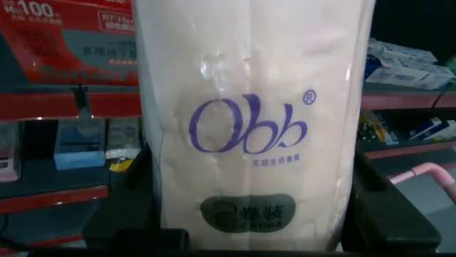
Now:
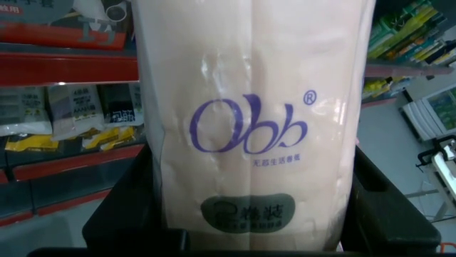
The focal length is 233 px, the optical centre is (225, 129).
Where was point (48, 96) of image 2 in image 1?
[141, 128]
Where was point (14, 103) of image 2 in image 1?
[119, 133]
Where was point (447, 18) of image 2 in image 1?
out of view
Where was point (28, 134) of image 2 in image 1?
[125, 158]
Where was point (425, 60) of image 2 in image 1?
out of view
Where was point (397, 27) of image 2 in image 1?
out of view
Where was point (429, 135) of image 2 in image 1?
out of view
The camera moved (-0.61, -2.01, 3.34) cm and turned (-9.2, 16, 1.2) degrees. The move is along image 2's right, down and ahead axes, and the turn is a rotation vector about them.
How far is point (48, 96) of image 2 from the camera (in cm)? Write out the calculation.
Same point in image 1: (141, 128)
Lens distortion: small
Corrected for the turn = (141, 128) rotated by (9.2, -16, -1.2) degrees = (54, 90)
Shift in x = 54 - 48 = 6 px, too small to triangulate
Depth ≈ 58.7 cm
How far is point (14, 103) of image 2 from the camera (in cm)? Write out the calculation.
Same point in image 1: (119, 133)
Lens distortion: small
Corrected for the turn = (119, 133) rotated by (9.2, -16, -1.2) degrees = (24, 96)
Shift in x = 24 - 14 = 10 px
Pixels from centre = 24 - 225 = -201 px
Depth = (focal length × move right - pixels from centre × move ahead) / shift = (233 × (-0.61) - (-201) × 3.34) / 10 = (-142.13 - (-671.34)) / 10 = 529.21 / 10 = 52.9 cm
